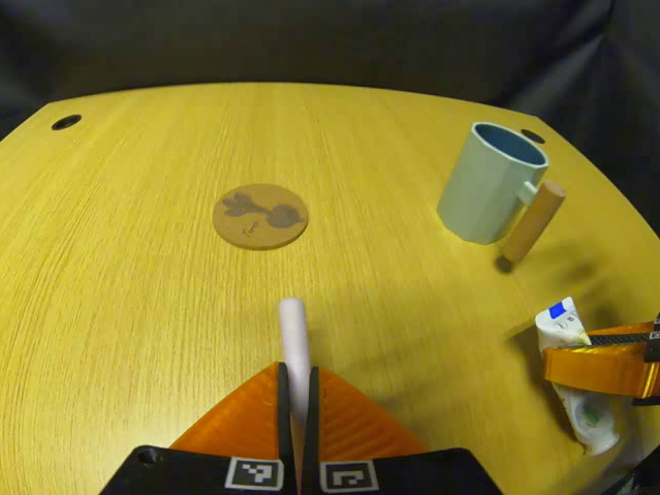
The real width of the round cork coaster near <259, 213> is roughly 7.4 cm.
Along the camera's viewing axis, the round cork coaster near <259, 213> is 25.5 cm out.
